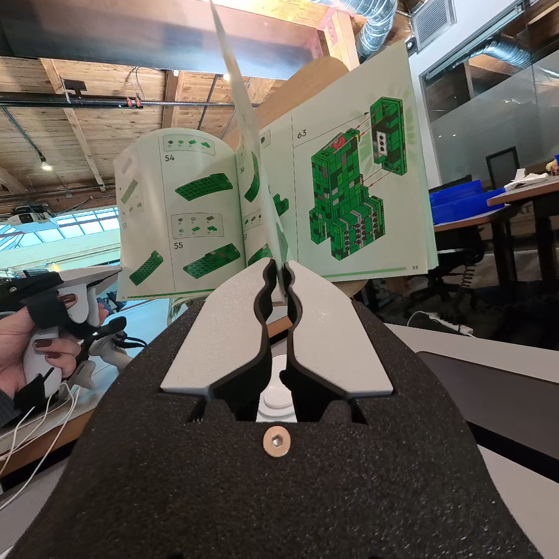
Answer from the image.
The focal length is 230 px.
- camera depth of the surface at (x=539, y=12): 2.234 m
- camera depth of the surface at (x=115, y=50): 1.531 m
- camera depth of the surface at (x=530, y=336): 1.251 m
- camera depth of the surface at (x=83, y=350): 0.435 m
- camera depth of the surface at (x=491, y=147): 2.698 m
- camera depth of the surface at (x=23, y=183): 4.313 m
